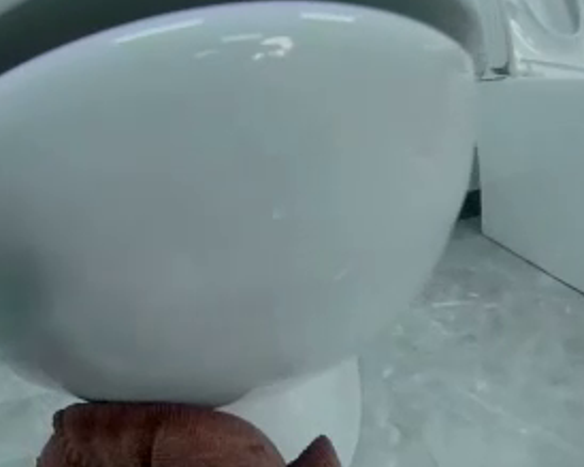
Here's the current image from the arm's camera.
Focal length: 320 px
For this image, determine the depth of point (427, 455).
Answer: 32.4 cm or so.
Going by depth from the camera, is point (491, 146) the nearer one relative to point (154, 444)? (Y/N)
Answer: N.
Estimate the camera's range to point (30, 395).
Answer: It's 49.5 cm away.
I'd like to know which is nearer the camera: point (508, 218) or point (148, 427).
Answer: The closer one is point (148, 427).
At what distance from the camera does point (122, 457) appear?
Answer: I'd say 7.4 cm.
